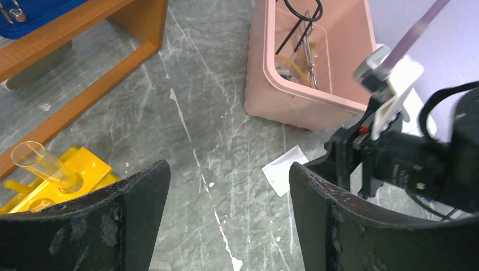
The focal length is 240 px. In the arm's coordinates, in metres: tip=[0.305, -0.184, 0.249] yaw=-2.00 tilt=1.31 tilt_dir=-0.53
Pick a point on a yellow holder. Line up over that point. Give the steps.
Yellow holder: at (74, 175)
Where the gripper would land: (174, 209)
Gap right in the picture: about -0.113 m
Gap up in the picture: about 0.013 m
Picture right, in the arm's axes = (cos(yaw), sin(yaw)) = (cos(-2.00), sin(-2.00)) = (-0.416, -0.909)
Picture up, in the arm's axes = (-sin(yaw), cos(yaw)) = (0.909, -0.416)
Move = gap right * picture right + gap up * picture up = -0.113 * (-0.416, -0.909) + 0.013 * (0.909, -0.416) = (0.059, 0.097) m
New position = tip + move = (0.305, -0.184) + (0.059, 0.097) = (0.364, -0.087) m
Length of the move = sqrt(0.059^2 + 0.097^2) = 0.114 m
Lined up before moving (within 0.02 m)? 0.114 >= 0.02, so no
